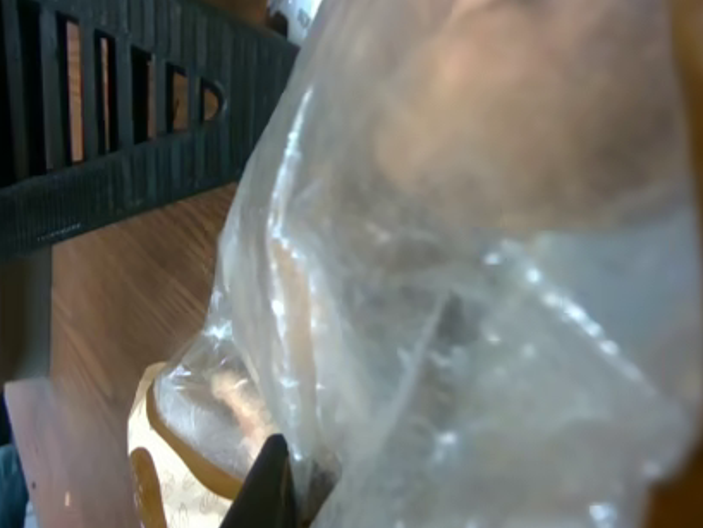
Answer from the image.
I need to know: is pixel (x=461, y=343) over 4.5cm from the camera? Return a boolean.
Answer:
true
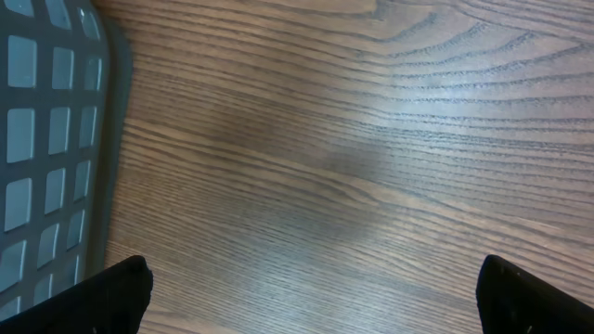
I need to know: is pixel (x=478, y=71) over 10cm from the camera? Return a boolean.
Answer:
true
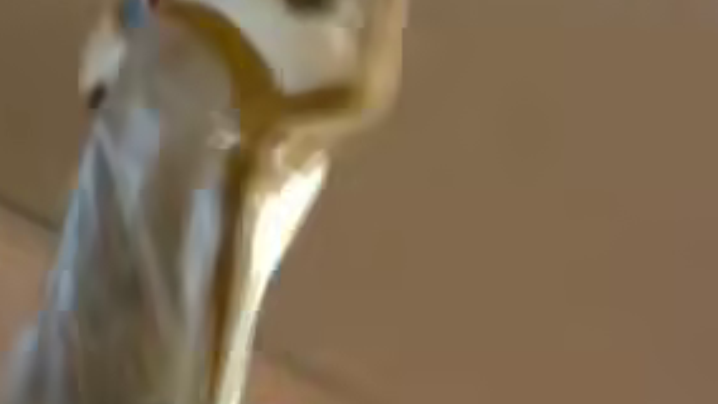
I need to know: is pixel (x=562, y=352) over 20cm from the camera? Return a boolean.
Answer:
true
